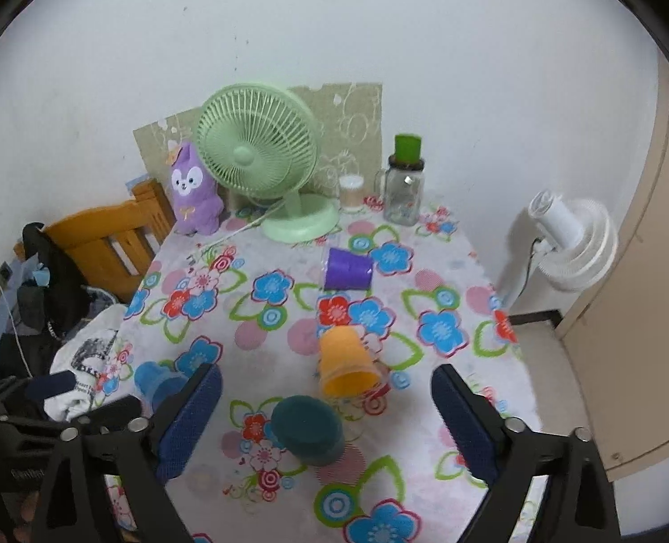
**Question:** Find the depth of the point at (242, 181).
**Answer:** It's about 42.7 cm away.

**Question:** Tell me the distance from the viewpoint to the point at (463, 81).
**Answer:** 46.4 cm or so.

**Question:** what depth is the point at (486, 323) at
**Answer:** Around 38.6 cm.

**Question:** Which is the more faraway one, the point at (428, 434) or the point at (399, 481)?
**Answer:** The point at (428, 434) is further away.

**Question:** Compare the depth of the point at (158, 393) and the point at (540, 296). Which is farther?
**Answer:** The point at (540, 296) is deeper.

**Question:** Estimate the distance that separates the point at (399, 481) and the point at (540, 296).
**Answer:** Estimated: 121.5 cm.

